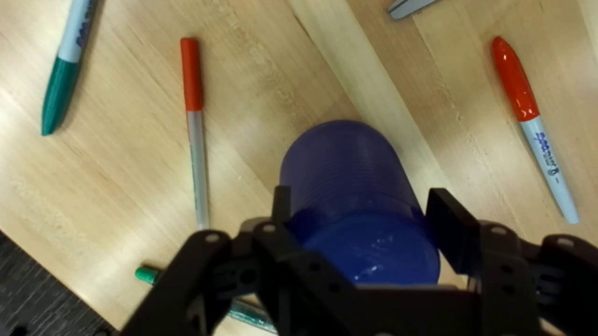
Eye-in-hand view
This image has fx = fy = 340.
Q1. Is the surface at 418,295 farther from the camera than the surface at 65,97, or is it the other way around?
A1. The surface at 65,97.

Q2. Does the gap between the lens and the surface at 214,274 exceed 170 millimetres? Yes or no?
A2. No.

Q3. For the surface at 315,173 and the surface at 403,282, which is farther from the camera?
A3. The surface at 315,173.

Q4. What's the depth to the surface at 554,148?
A4. 222 millimetres.

Q5. Is the surface at 20,87 out past 100 millimetres from the camera? Yes or no?
A5. Yes.

